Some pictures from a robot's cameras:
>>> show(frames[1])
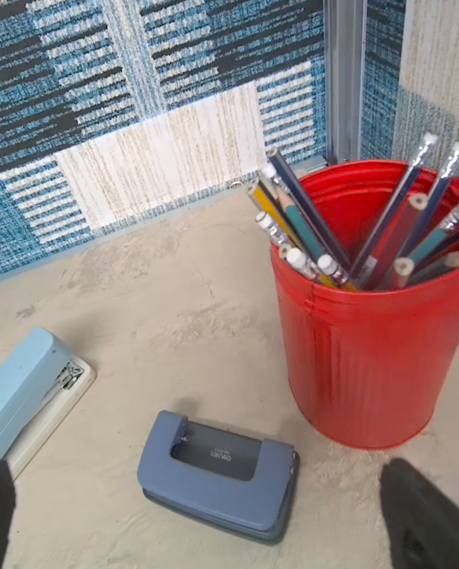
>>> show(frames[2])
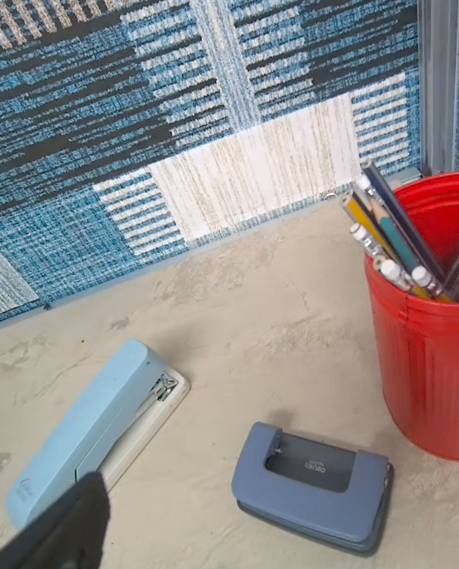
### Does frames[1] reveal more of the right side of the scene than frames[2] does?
yes

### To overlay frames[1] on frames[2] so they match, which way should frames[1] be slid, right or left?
right

